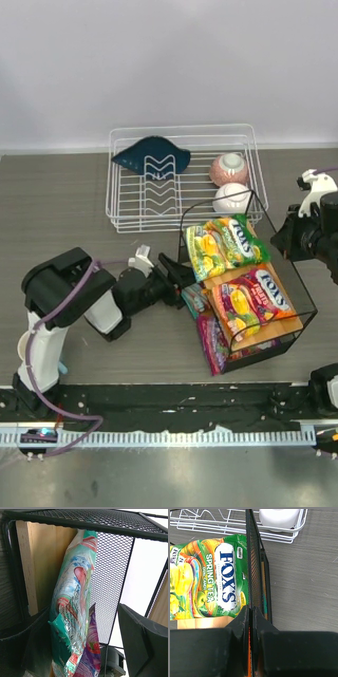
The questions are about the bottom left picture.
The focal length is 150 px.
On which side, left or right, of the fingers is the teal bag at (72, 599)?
left
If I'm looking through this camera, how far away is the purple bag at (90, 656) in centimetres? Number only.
21.9
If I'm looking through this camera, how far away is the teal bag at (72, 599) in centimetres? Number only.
10.6
